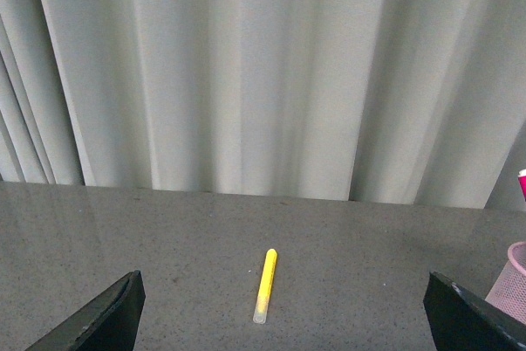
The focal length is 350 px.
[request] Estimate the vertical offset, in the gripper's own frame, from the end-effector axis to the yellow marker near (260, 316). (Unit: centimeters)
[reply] Down 25 cm.
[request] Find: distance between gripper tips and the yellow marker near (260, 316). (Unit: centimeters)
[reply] Roughly 34 cm.
